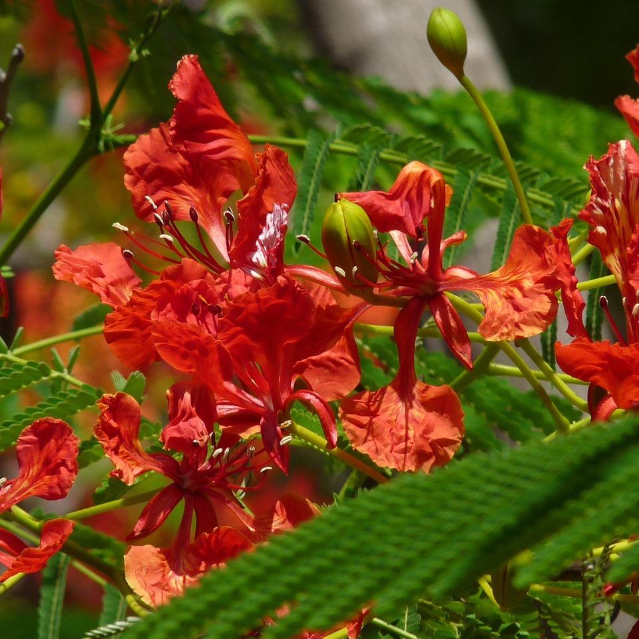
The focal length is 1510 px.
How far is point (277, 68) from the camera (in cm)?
89.0
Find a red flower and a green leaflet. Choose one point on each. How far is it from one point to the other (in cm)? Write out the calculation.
Red flower: at (423, 287), depth ≈ 57.0 cm
Green leaflet: at (309, 184), depth ≈ 70.5 cm
Difference in the image plane ≈ 6.1 cm
Depth difference = 70.5 - 57.0 = 13.5 cm
Straight-line distance = sqrt(difference in the image plane^2 + depth difference^2) = sqrt(6.1^2 + 13.5^2) = 14.8 cm
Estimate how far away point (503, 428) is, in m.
0.686
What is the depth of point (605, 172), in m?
0.557
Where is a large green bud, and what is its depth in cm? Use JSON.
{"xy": [350, 246], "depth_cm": 53.5}
